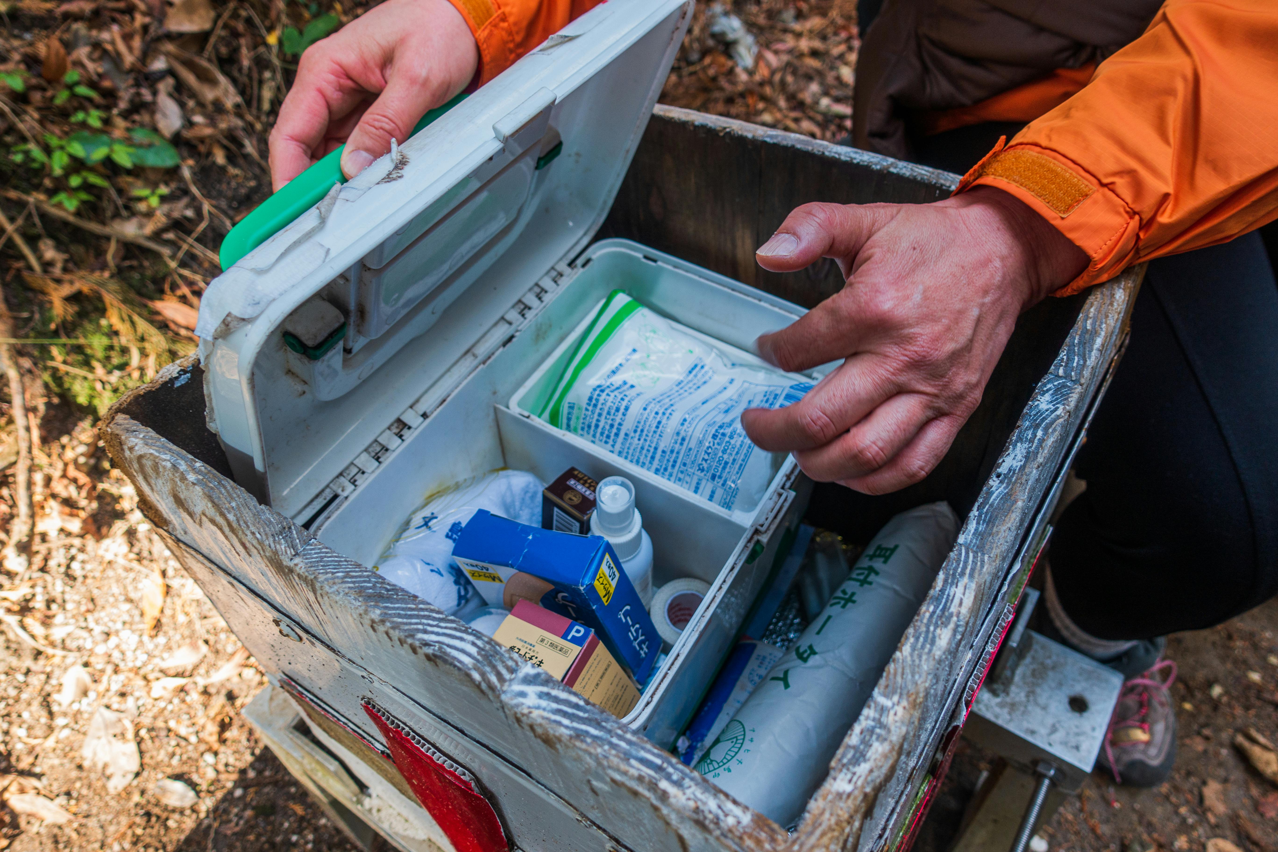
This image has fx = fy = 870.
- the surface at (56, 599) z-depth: 84.8 centimeters
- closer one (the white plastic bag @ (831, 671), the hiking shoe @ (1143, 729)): the white plastic bag
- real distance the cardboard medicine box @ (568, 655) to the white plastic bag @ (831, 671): 15.9 centimeters
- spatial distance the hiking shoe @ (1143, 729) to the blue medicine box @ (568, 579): 66.6 centimeters
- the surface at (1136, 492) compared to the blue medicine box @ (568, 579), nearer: the blue medicine box @ (568, 579)
